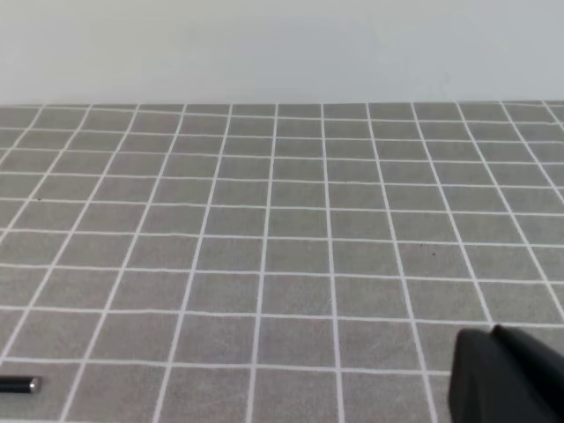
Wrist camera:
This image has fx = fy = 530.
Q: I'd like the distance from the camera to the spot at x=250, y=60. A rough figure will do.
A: 532 mm
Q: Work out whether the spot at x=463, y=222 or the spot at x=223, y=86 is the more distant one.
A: The spot at x=223, y=86
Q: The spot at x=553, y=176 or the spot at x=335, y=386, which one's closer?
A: The spot at x=335, y=386
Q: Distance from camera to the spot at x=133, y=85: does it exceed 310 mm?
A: Yes
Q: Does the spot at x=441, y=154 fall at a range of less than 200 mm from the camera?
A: No
